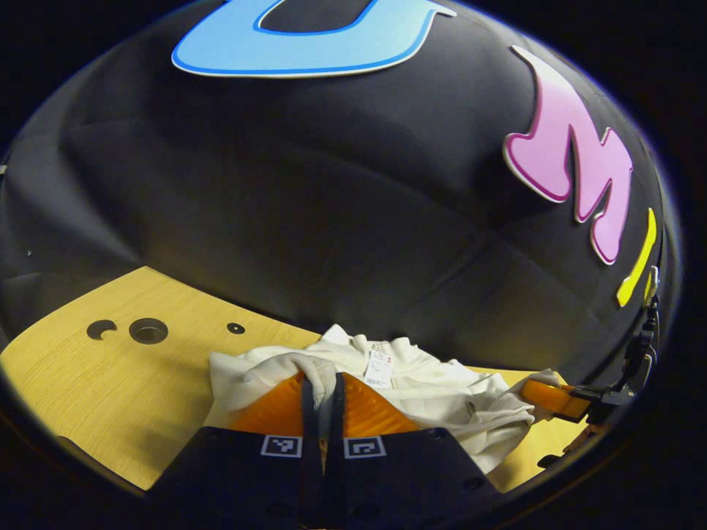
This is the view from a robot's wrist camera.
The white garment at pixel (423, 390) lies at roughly 10.3 inches from the camera.
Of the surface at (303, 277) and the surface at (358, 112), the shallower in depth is the surface at (358, 112).
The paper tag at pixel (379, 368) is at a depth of 11.2 inches.
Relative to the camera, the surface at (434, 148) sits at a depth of 7.1 inches.
